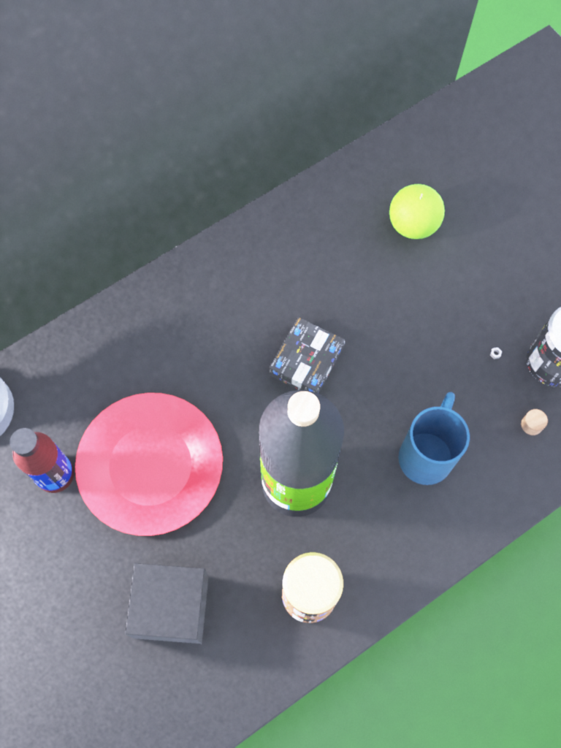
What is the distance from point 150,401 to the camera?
1.161 meters

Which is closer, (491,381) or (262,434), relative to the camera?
(262,434)

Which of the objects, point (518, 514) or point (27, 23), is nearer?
point (27, 23)

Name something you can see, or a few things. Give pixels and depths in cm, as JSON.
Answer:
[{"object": "cylinder", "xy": [534, 422], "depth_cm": 114.7}, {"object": "plate", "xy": [148, 464], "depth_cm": 114.3}]

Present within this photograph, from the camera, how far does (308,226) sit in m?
1.270

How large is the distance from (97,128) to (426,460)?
24.47 inches

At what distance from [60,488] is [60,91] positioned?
493 millimetres

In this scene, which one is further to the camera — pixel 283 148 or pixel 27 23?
pixel 283 148

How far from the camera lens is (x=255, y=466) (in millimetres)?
1147

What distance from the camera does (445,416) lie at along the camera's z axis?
108.4 centimetres

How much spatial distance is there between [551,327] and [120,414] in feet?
1.821

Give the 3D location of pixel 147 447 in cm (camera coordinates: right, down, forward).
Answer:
(-17.1, 9.5, 115.1)

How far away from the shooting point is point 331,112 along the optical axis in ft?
5.059

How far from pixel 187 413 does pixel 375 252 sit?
0.351 m

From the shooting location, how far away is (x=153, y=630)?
1.010 m

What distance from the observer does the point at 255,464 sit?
1.148 meters

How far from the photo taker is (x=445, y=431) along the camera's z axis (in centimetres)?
112.4

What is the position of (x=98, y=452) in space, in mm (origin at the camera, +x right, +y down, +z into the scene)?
(-233, 100, 1142)
